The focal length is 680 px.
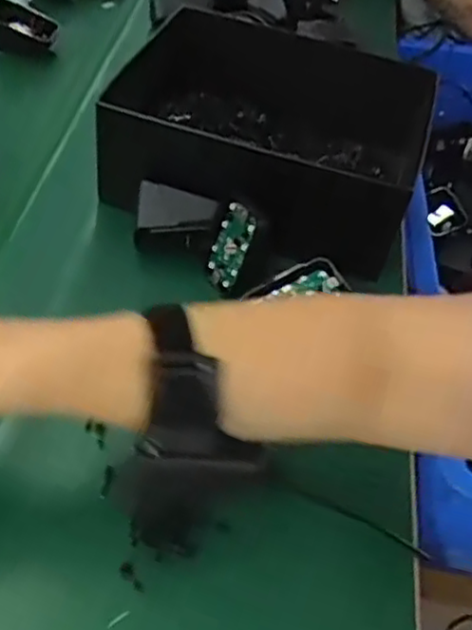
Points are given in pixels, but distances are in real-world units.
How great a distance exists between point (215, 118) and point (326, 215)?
6.29 inches

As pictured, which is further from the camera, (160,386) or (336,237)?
(336,237)

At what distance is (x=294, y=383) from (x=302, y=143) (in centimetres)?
33.0

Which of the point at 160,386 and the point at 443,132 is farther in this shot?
the point at 443,132

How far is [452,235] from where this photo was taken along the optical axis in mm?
754

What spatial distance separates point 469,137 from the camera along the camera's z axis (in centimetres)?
86.2

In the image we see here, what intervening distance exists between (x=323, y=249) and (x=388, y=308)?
0.557 ft

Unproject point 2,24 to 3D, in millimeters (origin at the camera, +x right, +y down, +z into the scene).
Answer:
(-227, -282, 663)

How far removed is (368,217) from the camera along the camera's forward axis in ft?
1.56

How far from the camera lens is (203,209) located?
1.607ft

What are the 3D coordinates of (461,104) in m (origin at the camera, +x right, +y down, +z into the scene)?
(0.252, -0.236, 0.782)

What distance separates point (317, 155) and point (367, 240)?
141 mm

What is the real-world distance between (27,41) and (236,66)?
0.23m

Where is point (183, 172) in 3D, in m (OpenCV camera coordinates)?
(-0.037, -0.102, 0.489)

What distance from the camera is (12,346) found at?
0.990 ft

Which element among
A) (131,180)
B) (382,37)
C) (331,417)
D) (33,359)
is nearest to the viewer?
(33,359)

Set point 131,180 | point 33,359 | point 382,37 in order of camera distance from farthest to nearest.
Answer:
point 382,37
point 131,180
point 33,359

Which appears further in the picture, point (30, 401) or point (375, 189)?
point (375, 189)

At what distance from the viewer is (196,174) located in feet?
1.60

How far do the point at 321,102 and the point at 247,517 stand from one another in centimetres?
40.9

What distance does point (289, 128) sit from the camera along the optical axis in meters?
0.60

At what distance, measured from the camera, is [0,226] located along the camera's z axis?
22.34 inches

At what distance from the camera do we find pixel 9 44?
67.8 cm
